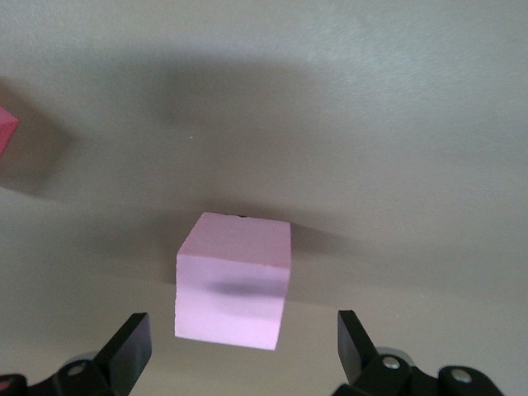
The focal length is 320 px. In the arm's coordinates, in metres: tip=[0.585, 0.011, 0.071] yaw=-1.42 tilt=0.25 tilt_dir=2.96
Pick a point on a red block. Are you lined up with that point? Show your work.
Red block: at (7, 129)
Spot straight below the gripper: (247, 303)
Offset right in the picture: about -0.170 m
Offset up in the picture: about 0.086 m
Picture right, in the arm's axes = (cos(yaw), sin(yaw)) = (cos(-1.42), sin(-1.42)) = (0.150, -0.989)
Picture up, in the arm's axes = (-sin(yaw), cos(yaw)) = (0.989, 0.150)
Move = offset right * picture right + offset up * picture up = -0.170 * (0.150, -0.989) + 0.086 * (0.989, 0.150) = (0.060, 0.181) m
New position = tip + move = (0.585, 0.011) + (0.060, 0.181) = (0.645, 0.192) m
Length of the move = sqrt(0.060^2 + 0.181^2) = 0.191 m
Lined up (within 0.02 m)? 0.191 >= 0.02, so no
